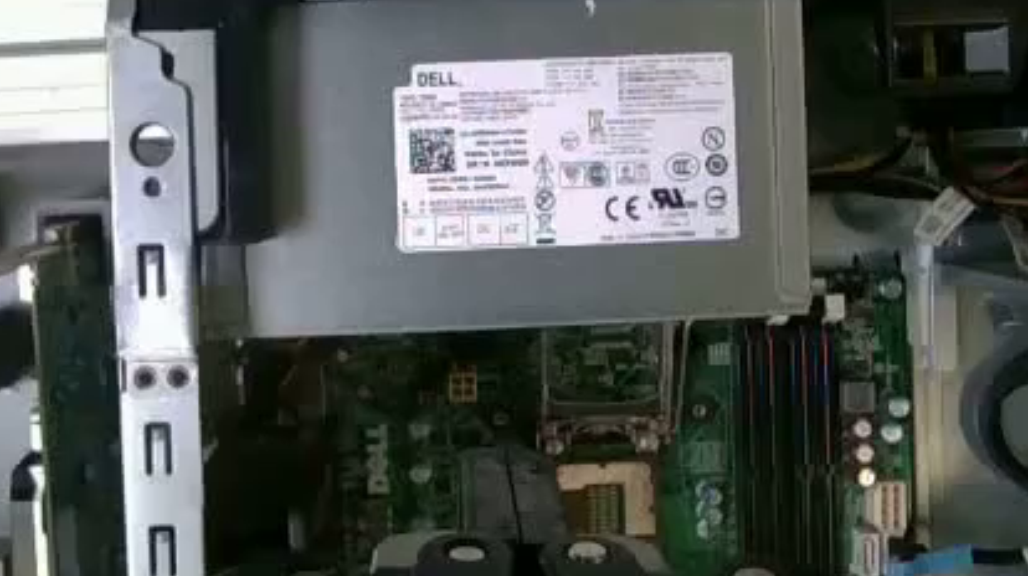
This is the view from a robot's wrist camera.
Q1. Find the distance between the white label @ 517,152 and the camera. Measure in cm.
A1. 22.3 centimetres.

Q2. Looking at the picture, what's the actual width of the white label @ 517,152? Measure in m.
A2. 0.042 metres

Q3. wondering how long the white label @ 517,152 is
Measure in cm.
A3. Around 7.7 centimetres long.

